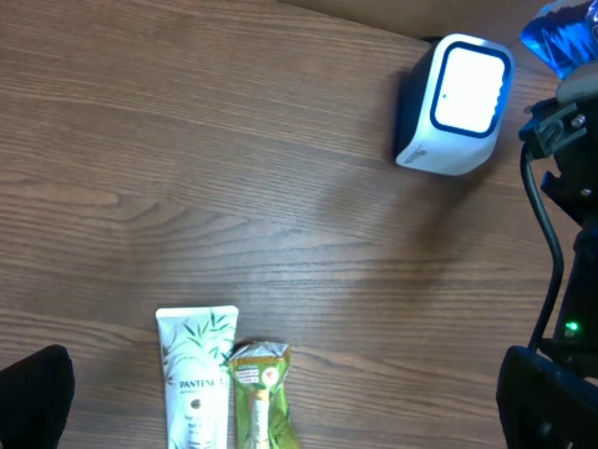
### Which of these is closer to the viewer: the surface at <510, 382> or the surface at <246, 62>?
the surface at <510, 382>

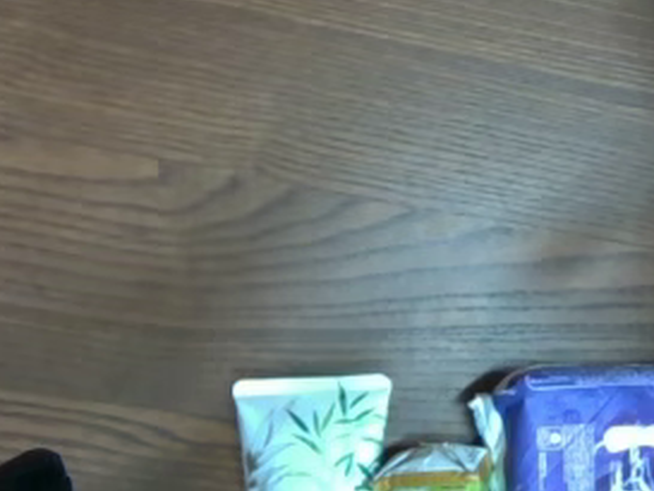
### Which of these is closer to the viewer: the surface at <504, 37> or the surface at <542, 403>?
the surface at <542, 403>

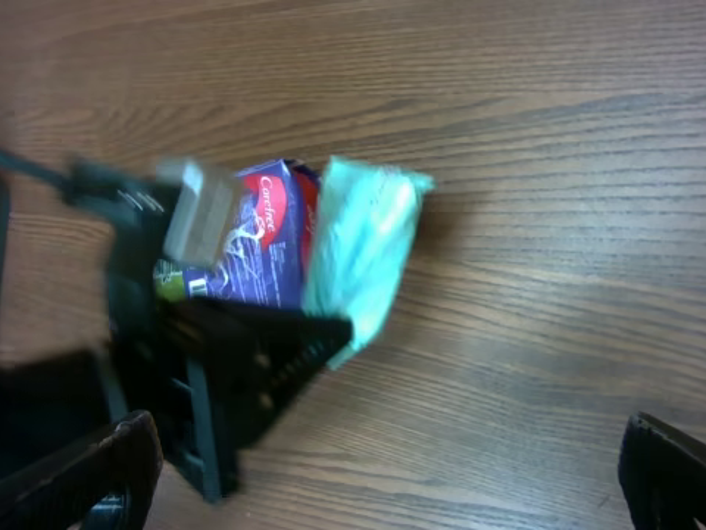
### Which of these is closer to the viewer: the surface at <452, 65> or the surface at <702, 205>?
the surface at <702, 205>

